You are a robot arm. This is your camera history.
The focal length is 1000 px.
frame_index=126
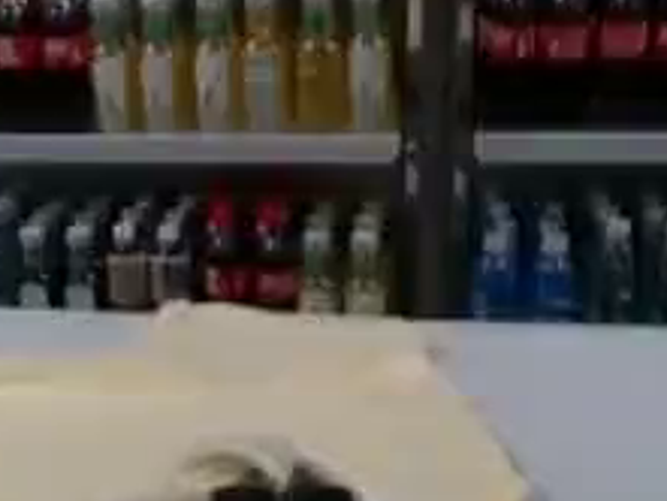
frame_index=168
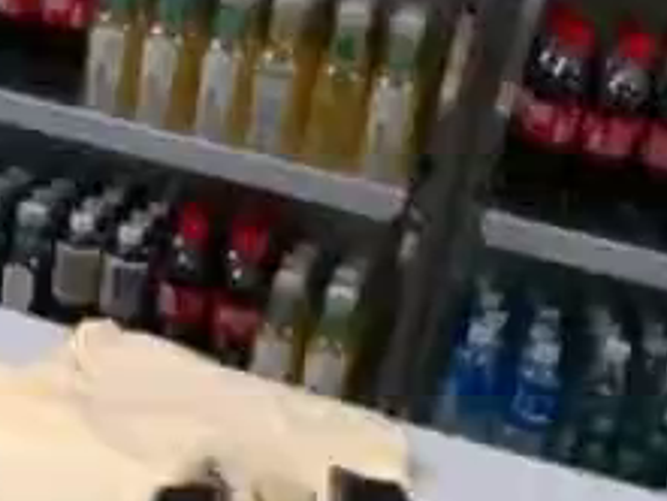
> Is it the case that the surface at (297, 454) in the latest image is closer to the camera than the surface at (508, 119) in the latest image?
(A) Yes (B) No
(A) Yes
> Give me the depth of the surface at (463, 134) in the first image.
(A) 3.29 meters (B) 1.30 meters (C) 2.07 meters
(B) 1.30 meters
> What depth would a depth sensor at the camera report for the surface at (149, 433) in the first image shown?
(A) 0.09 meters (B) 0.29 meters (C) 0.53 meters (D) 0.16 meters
(C) 0.53 meters
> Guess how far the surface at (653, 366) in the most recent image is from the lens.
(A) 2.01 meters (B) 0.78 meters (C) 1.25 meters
(C) 1.25 meters
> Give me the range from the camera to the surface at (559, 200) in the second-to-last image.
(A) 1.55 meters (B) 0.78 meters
(A) 1.55 meters
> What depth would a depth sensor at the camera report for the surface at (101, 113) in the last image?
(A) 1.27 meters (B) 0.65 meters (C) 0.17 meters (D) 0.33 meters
(A) 1.27 meters
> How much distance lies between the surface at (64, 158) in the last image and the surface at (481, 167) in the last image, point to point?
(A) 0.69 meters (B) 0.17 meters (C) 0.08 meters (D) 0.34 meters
(A) 0.69 meters
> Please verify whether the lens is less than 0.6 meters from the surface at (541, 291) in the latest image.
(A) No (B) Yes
(A) No
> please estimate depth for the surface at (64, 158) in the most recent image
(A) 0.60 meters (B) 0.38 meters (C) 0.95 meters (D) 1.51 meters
(D) 1.51 meters
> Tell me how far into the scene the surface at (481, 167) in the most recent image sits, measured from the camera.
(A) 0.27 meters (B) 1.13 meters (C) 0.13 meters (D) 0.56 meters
(B) 1.13 meters
